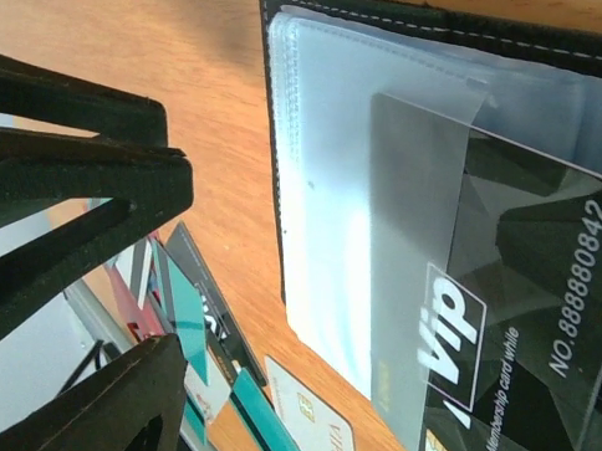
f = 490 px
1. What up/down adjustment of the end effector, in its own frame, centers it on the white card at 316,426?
Down 9.8 cm
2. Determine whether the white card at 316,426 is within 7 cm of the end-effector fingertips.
No
